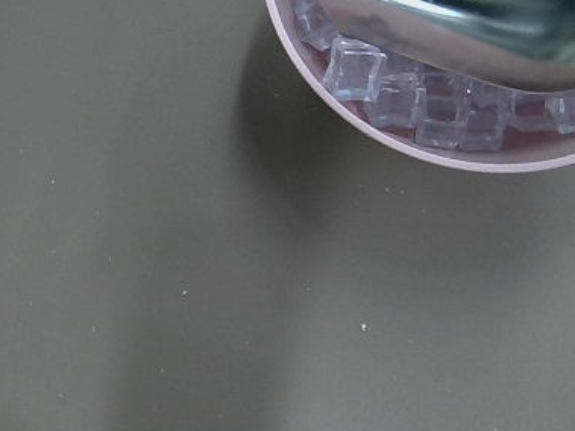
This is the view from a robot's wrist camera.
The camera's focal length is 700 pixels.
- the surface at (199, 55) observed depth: 15.4 in
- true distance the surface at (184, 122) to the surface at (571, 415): 10.1 in
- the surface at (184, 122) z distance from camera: 15.4 in
